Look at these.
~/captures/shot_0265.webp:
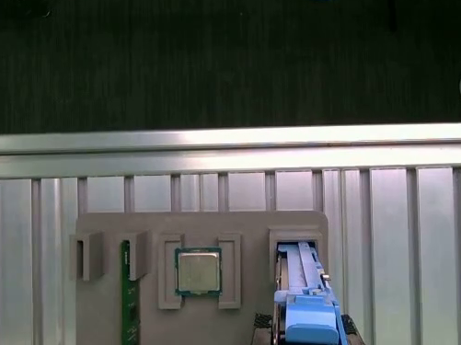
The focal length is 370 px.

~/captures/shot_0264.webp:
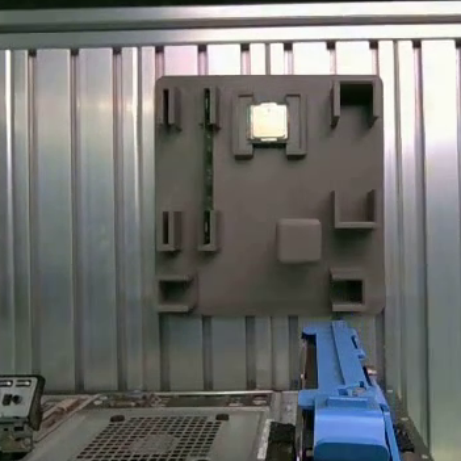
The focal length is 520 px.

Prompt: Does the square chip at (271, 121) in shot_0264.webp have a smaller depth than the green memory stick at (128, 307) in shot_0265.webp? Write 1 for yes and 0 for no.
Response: 0

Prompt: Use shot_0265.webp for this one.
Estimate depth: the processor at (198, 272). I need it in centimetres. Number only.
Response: 28.2

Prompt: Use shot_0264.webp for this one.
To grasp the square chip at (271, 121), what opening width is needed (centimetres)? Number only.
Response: 3.3

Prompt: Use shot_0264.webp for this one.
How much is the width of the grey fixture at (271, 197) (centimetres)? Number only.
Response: 20.2

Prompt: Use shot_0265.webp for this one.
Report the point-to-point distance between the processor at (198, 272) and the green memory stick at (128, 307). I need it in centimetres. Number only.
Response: 5.8

